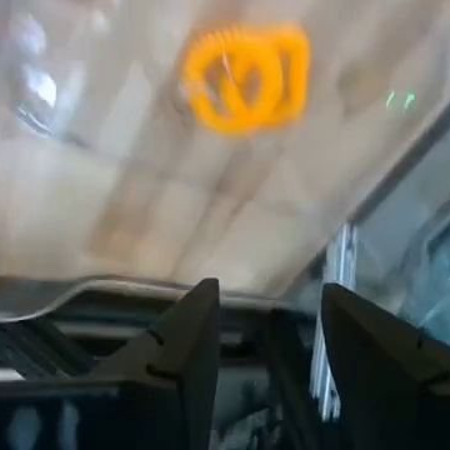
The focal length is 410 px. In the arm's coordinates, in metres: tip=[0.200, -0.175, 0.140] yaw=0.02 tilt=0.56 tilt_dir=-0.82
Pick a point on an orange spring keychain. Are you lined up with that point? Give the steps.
Orange spring keychain: pixel (240, 49)
Going straight down, the gripper lands at: (138, 67)
Offset right in the image ≈ 0.062 m
Offset up in the image ≈ 0.002 m
Image right, in the arm's axes = (cos(yaw), sin(yaw)) = (cos(0.02), sin(0.02)) = (1.000, 0.020)
Image up, in the arm's axes = (-sin(yaw), cos(yaw)) = (-0.020, 1.000)
Move = offset right × image right + offset up × image up = 0.062 × (1.000, 0.020) + 0.002 × (-0.020, 1.000) = (0.062, 0.003) m
New position = tip + move = (0.200, -0.175) + (0.062, 0.003) = (0.262, -0.172) m
Distance to move = √(0.062² + 0.003²) = 0.062 m
Lined up (within 0.02 m)? 0.062 ≥ 0.02, so no
